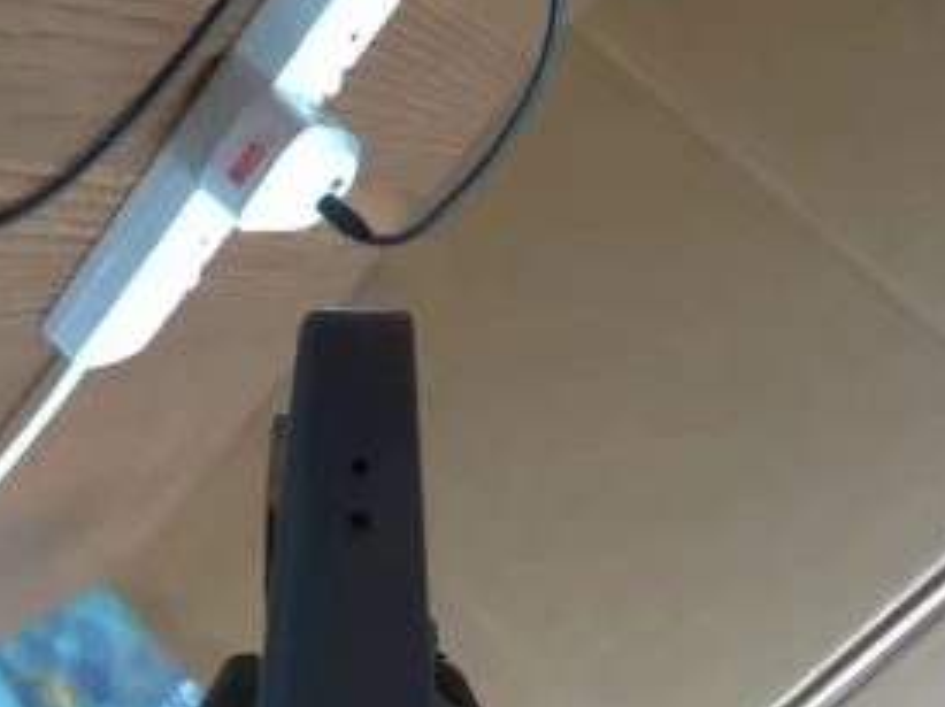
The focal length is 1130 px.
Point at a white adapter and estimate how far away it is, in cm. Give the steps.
Position in the image: (250, 170)
Edges: (177, 130), (311, 222)
Span in pixels = sqrt((311 - 177)^2 + (222 - 130)^2) = 163 px
Real span: about 6.4 cm
Distance = focal length * real span / span in pixels = 1130 * 6.4 / 163 = 44.4 cm
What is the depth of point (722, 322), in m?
0.763
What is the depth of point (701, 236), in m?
0.763
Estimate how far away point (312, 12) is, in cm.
41.9
